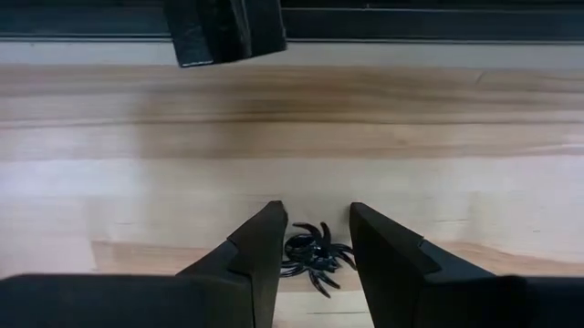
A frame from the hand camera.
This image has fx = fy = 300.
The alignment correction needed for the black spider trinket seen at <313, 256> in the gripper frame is 0.003 m left and 0.013 m down.
